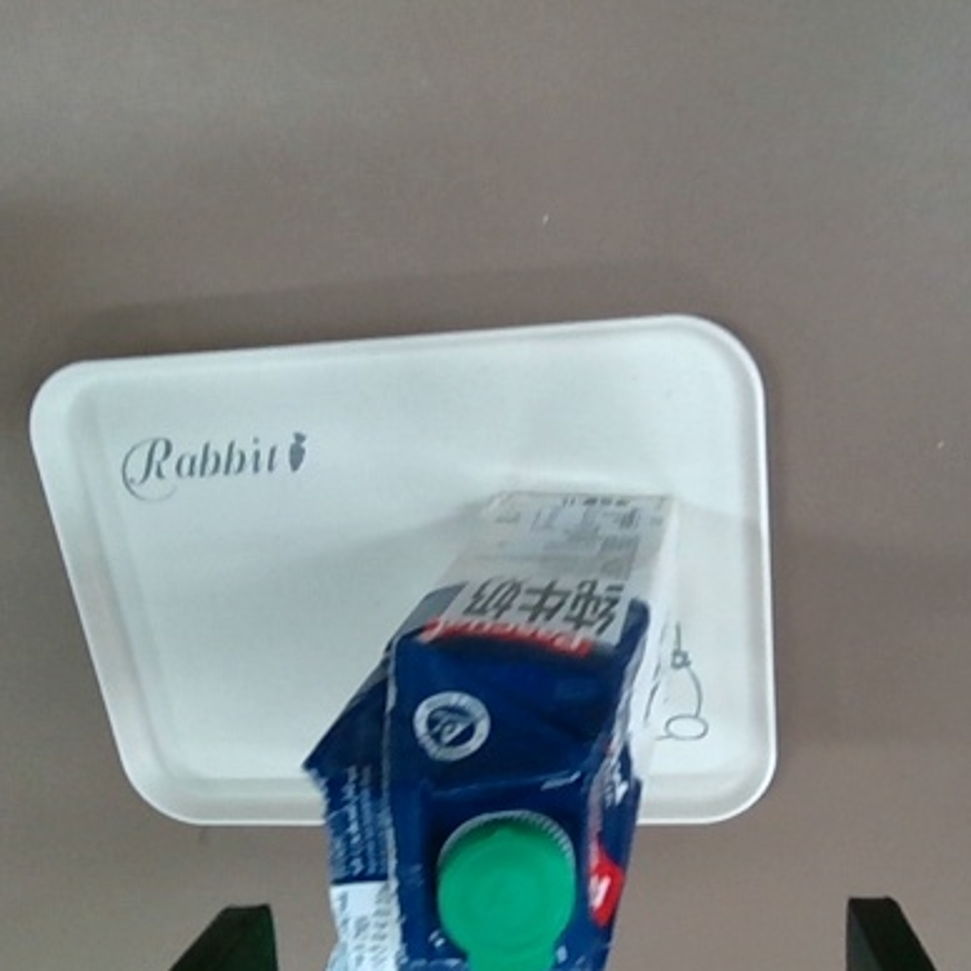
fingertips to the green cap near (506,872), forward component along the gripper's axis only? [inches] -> 1.9 inches
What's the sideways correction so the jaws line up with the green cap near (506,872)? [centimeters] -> left: 1.5 centimeters
